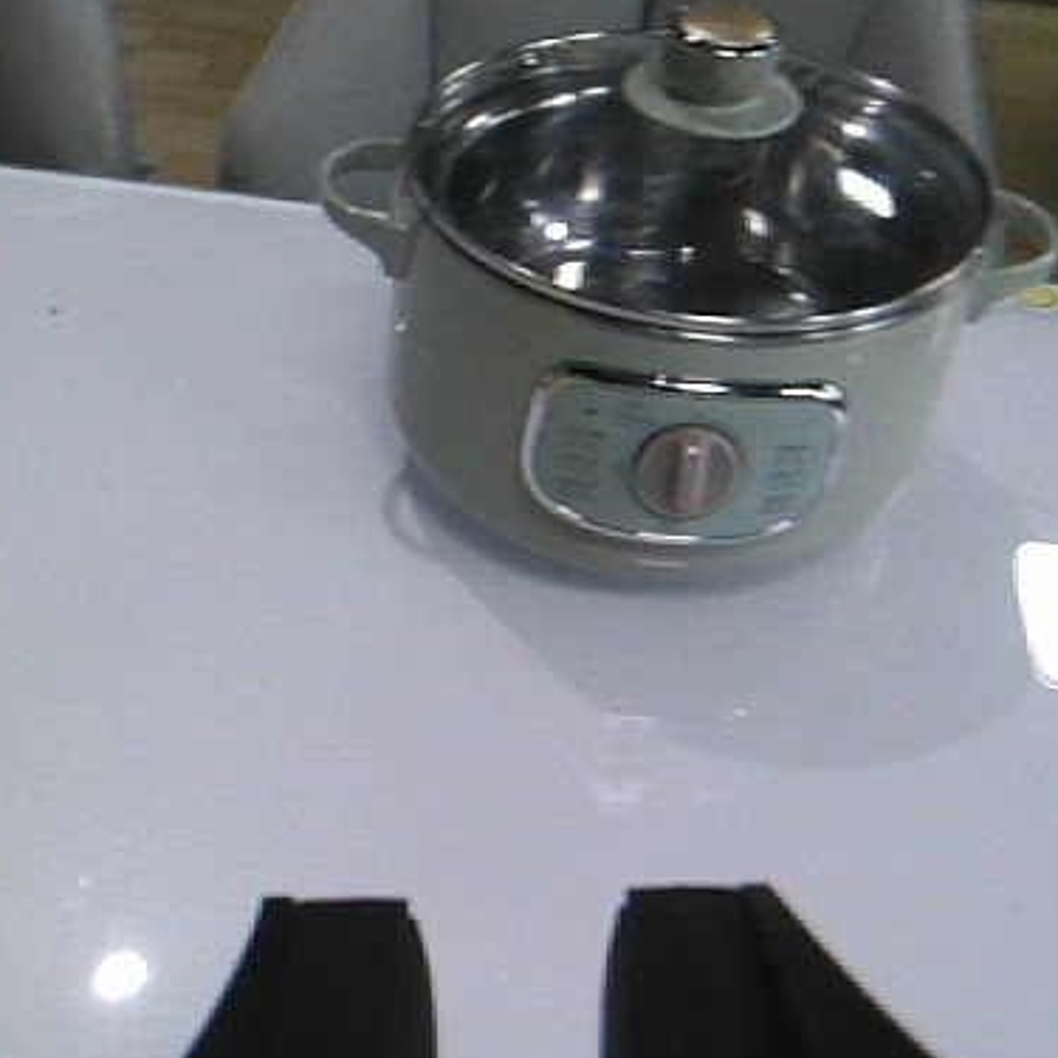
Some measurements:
distance camera the grey-green electric pot
In inches, please. Answer: 19.6 inches
will need to grip the grey-green electric pot, how wide is it
In inches, please. Answer: 9.8 inches
